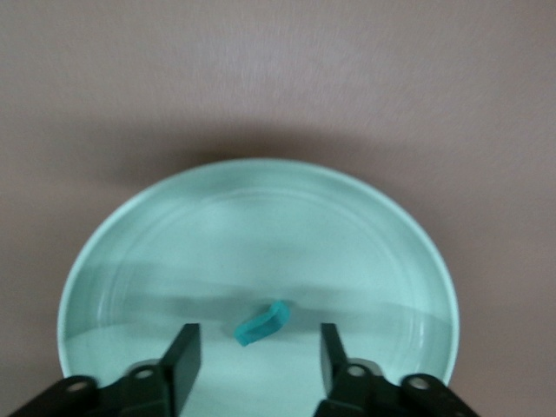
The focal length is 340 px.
Question: is the spot at (x=128, y=385) behind the spot at (x=114, y=292) depth-wise
Reply YES or NO.
Answer: NO

Question: which one closer to camera, the spot at (x=226, y=23) or the spot at (x=213, y=293)?
Answer: the spot at (x=226, y=23)

Question: Which is the more faraway one, the spot at (x=330, y=66) or the spot at (x=145, y=385)?
Answer: the spot at (x=330, y=66)

Question: the depth at the green plate at (x=130, y=251)?
Answer: 0.163 meters

Question: So how far is the spot at (x=226, y=23) from the spot at (x=128, y=385)?
Answer: 0.148 meters

Question: distance from camera to the spot at (x=362, y=21)?
Answer: 0.151 meters

